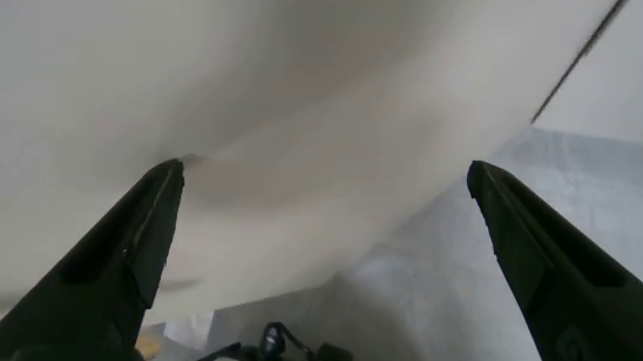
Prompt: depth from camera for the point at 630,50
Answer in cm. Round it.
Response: 36 cm

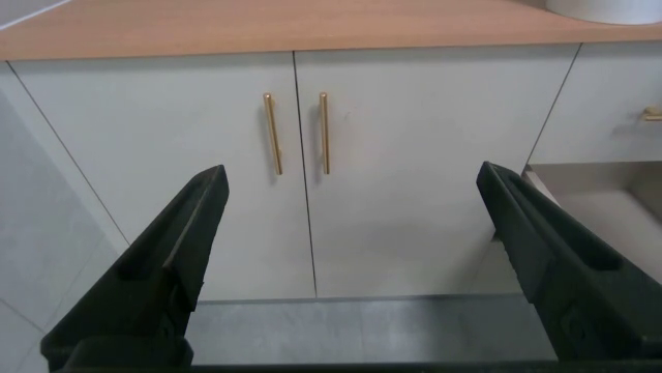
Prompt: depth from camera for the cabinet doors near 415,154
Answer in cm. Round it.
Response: 58 cm

